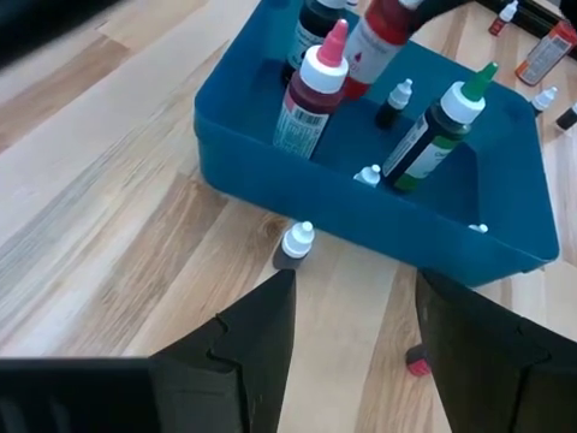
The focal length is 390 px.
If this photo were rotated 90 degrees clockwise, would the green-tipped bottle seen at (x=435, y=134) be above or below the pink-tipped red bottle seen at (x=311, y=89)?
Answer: Below.
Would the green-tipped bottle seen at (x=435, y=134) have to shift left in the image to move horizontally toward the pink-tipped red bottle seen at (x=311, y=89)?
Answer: Yes.
